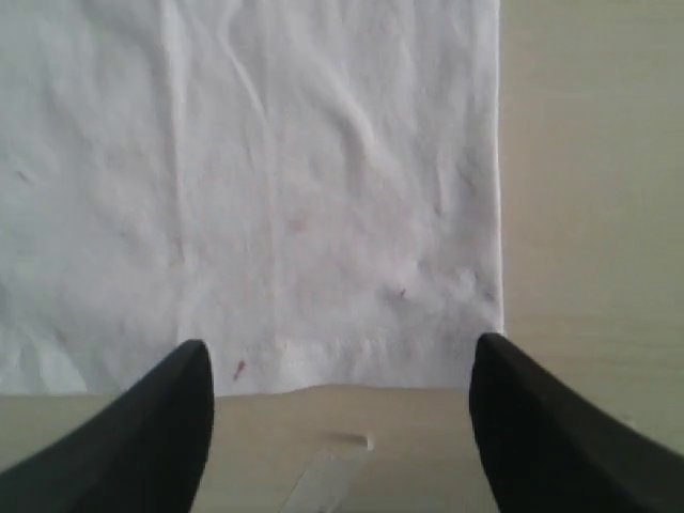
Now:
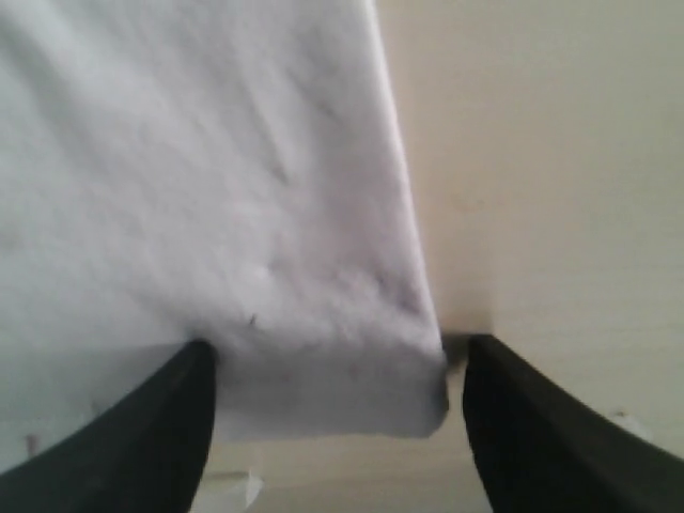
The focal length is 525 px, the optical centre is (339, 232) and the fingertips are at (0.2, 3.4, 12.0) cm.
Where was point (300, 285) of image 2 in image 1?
[433, 275]
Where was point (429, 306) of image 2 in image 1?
[500, 297]
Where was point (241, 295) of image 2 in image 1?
[400, 276]
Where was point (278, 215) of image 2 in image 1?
[431, 234]
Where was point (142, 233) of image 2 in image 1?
[363, 232]
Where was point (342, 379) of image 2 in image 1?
[442, 343]
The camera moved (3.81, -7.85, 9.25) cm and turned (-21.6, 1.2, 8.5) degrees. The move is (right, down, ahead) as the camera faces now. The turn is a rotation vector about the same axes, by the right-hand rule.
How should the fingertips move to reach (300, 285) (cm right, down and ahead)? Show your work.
In image 1: (433, 275)
Lens distortion: small
Corrected for the turn = (433, 275) rotated by (21.6, -1.2, -8.5) degrees = (416, 59)
Disparity in y = 59 - 285 = -226 px
Pixels from centre = 59 - 232 = -173 px
Depth = (focal length * move down - pixels from centre * move ahead) / disparity = (525 * (-7.85) - (-173) * 9.25) / (-226) = (-4121.25 - (-1600.25)) / (-226) = -2521 / (-226) = 11.2 cm
Right of the camera = (x - centre x) * depth / focal length = (300 - 339) * 11.2 / 525 = -0.8 cm
Down from the camera = (y - centre y) * depth / focal length = (285 - 232) * 11.2 / 525 = 1.1 cm
Offset = (right, down, depth) - fingertips = (-0.8, 1.1, 11.2) - (0.2, 3.4, 12.0) = (-1.0, -2.3, -0.8) cm
Would the fingertips close on that exact spot? no
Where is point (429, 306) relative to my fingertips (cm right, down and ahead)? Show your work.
In image 1: (500, 297)
Lens distortion: small
Corrected for the turn = (500, 297) rotated by (21.6, -1.2, -8.5) degrees = (486, 72)
Disparity in y = 72 - 306 = -234 px
Pixels from centre = 72 - 232 = -160 px
Depth = (focal length * move down - pixels from centre * move ahead) / disparity = (525 * (-7.85) - (-160) * 9.25) / (-234) = (-4121.25 - (-1480)) / (-234) = -2641.25 / (-234) = 11.3 cm
Right of the camera = (x - centre x) * depth / focal length = (429 - 339) * 11.3 / 525 = 1.9 cm
Down from the camera = (y - centre y) * depth / focal length = (306 - 232) * 11.3 / 525 = 1.6 cm
Offset = (right, down, depth) - fingertips = (1.9, 1.6, 11.3) - (0.2, 3.4, 12.0) = (1.7, -1.8, -0.7) cm
Would the fingertips close on that exact spot? no
